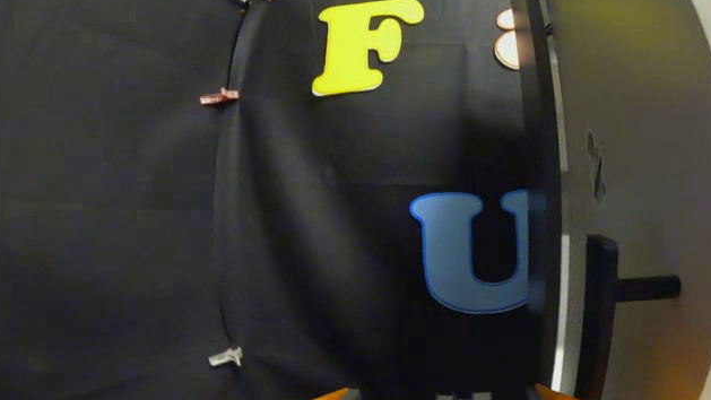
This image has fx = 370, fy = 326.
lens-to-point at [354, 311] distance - 900 mm.
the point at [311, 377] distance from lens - 885 mm.
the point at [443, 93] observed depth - 862 mm.
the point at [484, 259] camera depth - 833 mm.
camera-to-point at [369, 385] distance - 889 mm.
